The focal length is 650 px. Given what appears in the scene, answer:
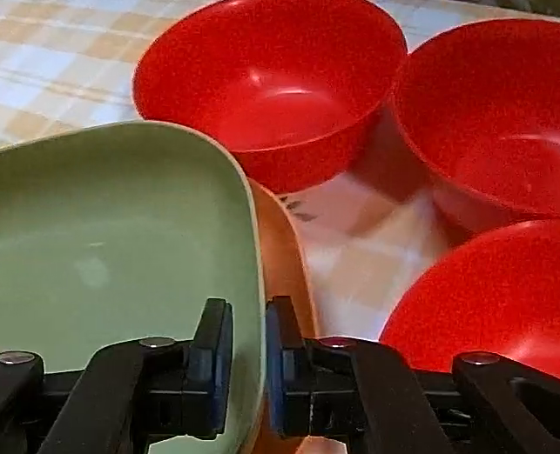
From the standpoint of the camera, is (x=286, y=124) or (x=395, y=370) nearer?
(x=395, y=370)

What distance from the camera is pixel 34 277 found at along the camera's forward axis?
20.5 centimetres

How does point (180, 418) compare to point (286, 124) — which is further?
point (286, 124)

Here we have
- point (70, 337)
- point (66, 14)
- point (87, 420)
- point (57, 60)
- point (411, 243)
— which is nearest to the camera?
point (87, 420)

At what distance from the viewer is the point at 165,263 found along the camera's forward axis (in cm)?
20.0

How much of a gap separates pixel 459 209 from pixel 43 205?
0.15m

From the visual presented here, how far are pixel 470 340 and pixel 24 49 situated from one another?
352 mm

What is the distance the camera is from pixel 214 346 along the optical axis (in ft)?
0.35

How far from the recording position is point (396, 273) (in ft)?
0.83

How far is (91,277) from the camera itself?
7.97 inches

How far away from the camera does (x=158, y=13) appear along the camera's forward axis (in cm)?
41.4

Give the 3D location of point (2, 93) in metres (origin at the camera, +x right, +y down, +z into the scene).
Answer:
(-0.176, -0.082, 0.378)

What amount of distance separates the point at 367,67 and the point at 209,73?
79mm

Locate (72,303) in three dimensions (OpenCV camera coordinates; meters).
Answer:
(-0.065, 0.025, 0.198)

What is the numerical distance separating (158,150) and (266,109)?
0.427 ft

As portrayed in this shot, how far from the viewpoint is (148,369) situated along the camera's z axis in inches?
3.74

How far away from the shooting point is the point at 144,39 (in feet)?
1.29
